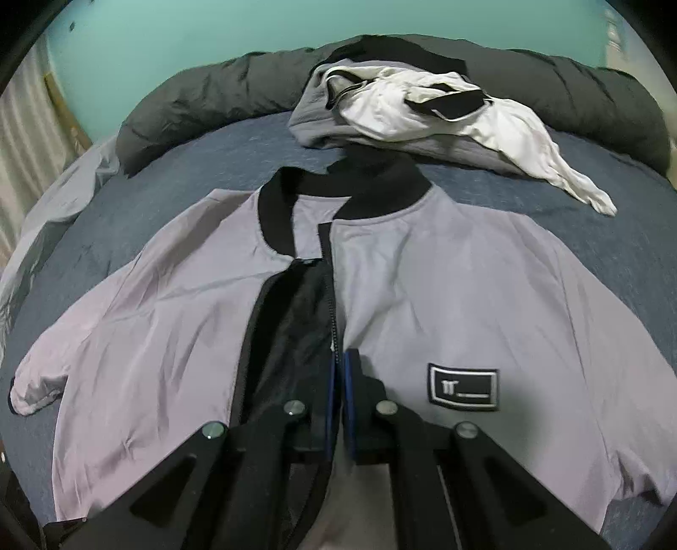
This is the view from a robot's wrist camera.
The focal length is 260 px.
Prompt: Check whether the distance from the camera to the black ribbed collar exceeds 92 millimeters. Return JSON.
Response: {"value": true}

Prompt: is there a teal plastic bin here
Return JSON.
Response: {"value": false}

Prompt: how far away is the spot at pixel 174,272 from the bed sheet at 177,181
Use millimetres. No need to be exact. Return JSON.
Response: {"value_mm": 294}

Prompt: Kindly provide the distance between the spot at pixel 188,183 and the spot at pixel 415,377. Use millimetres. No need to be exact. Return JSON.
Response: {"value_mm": 472}

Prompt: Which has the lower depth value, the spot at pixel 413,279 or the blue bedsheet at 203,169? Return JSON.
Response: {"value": "spot at pixel 413,279"}

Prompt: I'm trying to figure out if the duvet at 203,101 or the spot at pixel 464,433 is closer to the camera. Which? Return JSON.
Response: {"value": "spot at pixel 464,433"}

